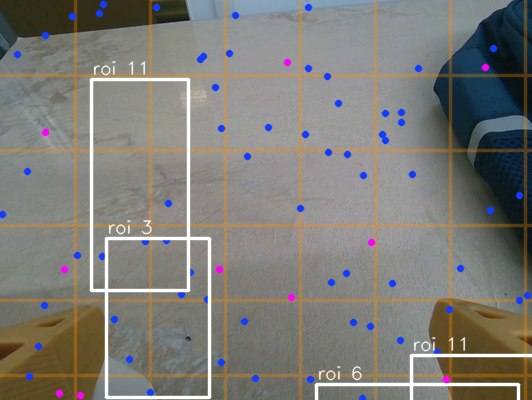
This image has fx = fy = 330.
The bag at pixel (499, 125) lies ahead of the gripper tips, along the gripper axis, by 11.0 cm.
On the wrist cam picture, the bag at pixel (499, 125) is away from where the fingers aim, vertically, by 3.1 cm up.
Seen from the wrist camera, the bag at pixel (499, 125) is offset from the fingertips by 12.6 cm right.
